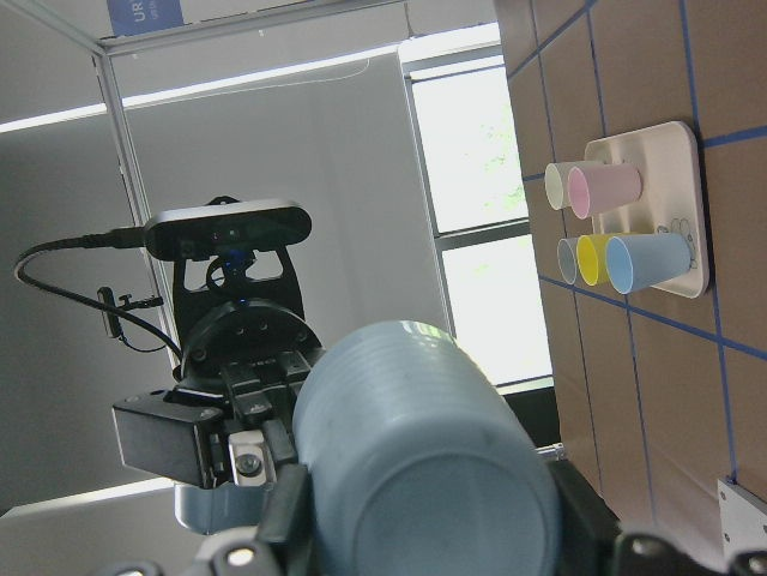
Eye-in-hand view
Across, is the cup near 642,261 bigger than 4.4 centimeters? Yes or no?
Yes.
